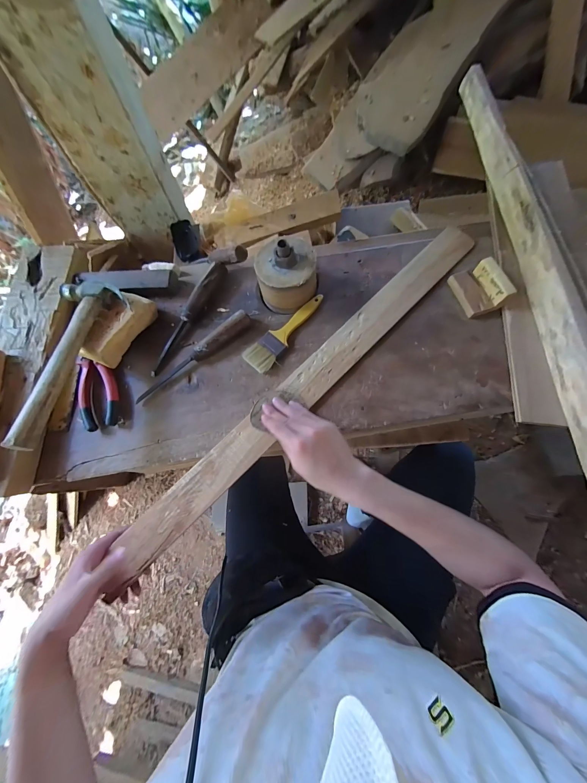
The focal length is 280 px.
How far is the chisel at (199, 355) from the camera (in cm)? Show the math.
Endpoints: (138, 403), (247, 314)
Real size ≈ 24.4 cm
Size in pixels = √((247 - 138)² + (403 - 314)²) = 141 px
Distance = focal length · real size / size in pixels = 280 · 24.4 / 141 = 48.5 cm
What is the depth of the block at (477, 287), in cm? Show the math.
Endpoints: (457, 301), (506, 274)
Real size ≈ 9.3 cm
Size in pixels = √((506 - 457)² + (301 - 274)²) = 56 px
Distance = focal length · real size / size in pixels = 280 · 9.3 / 56 = 46.5 cm
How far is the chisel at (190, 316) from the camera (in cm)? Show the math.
Endpoints: (226, 266), (152, 372)
Real size ≈ 23.2 cm
Size in pixels = √((226 - 152)² + (372 - 266)²) = 129 px
Distance = focal length · real size / size in pixels = 280 · 23.2 / 129 = 50.4 cm
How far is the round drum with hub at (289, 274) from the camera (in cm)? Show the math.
Endpoints: (287, 236), (287, 314)
Real size ≈ 13.4 cm
Size in pixels = 314 - 236 = 78 px
Distance = focal length · real size / size in pixels = 280 · 13.4 / 78 = 48.1 cm
